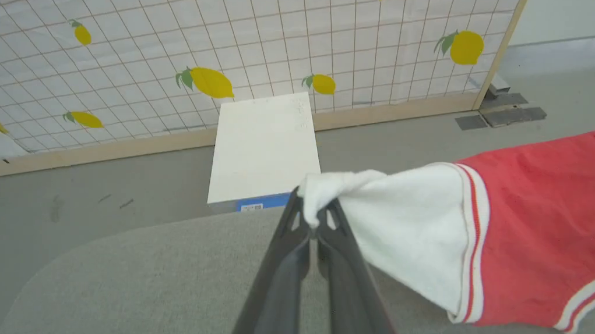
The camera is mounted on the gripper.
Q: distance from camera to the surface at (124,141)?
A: 79.8 cm.
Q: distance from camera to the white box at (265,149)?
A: 61.6 cm.
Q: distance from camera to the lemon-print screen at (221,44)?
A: 60.5 cm.
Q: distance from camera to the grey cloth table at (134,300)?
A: 22.3 cm.
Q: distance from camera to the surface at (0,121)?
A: 70.3 cm.
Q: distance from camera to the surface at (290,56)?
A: 63.9 cm.
